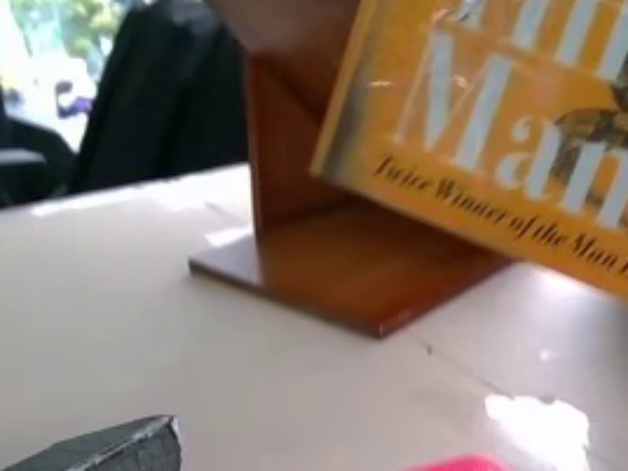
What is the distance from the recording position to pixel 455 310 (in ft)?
1.77

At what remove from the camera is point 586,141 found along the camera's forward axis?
0.816ft

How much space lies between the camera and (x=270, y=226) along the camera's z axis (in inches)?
25.57

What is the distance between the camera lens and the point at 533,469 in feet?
1.29

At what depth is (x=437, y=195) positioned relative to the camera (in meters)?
0.27

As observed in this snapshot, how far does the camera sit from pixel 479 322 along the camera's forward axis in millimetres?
526

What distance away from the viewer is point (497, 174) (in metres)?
0.26

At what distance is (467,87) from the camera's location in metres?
0.27
